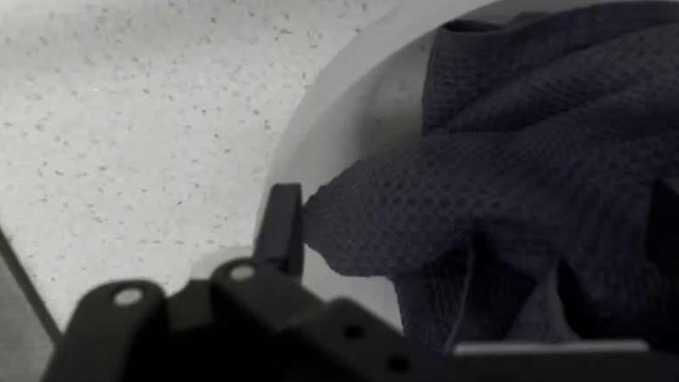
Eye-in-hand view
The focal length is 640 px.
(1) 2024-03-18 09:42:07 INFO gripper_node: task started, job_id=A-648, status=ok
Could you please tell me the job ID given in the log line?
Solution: A-648
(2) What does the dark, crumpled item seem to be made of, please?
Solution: Textured woven fabric
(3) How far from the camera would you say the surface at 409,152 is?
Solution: 8.8 inches
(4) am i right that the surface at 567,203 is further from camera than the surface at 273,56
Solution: no
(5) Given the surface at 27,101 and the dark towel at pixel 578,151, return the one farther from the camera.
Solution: the surface at 27,101
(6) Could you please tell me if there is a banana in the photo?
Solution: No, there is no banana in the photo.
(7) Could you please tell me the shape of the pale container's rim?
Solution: The rim is curved and looks round.
